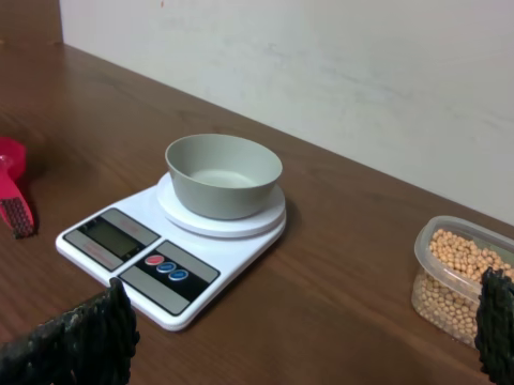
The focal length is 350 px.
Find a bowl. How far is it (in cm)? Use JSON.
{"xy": [224, 169], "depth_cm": 41.5}
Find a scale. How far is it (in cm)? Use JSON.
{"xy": [177, 252], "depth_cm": 32.1}
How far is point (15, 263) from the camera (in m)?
0.30
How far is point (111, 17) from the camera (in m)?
0.80
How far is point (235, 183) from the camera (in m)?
0.40
